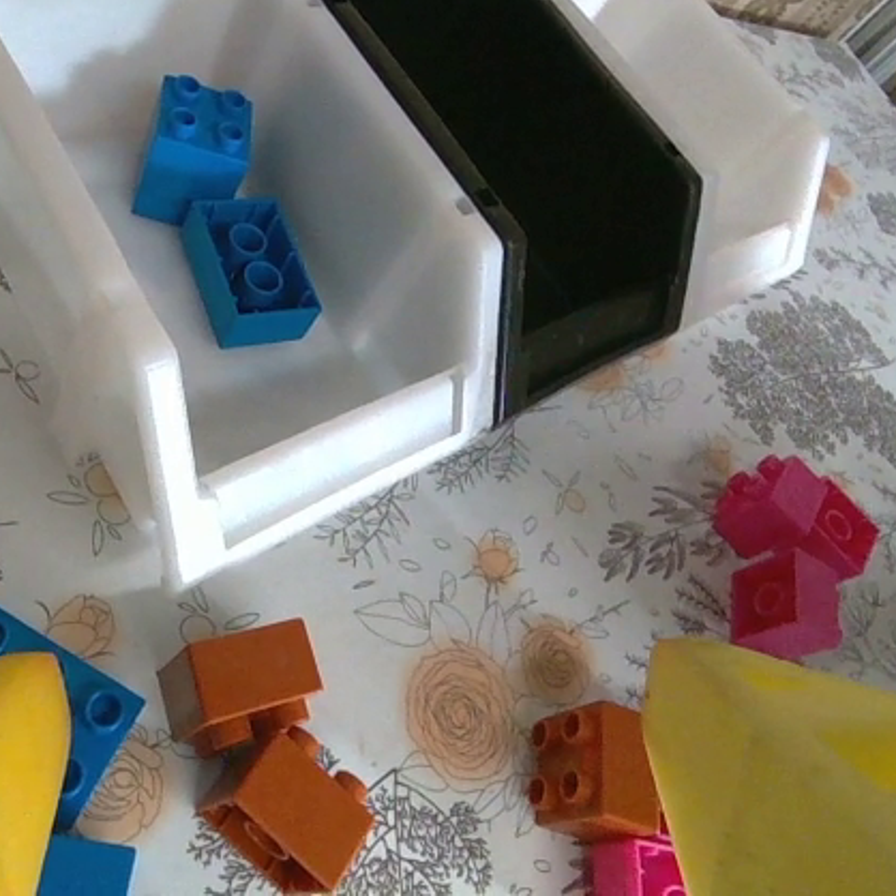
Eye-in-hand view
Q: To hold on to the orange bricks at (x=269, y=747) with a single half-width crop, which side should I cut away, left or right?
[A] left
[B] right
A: [B] right
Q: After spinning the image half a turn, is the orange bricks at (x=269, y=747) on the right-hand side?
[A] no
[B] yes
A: [B] yes
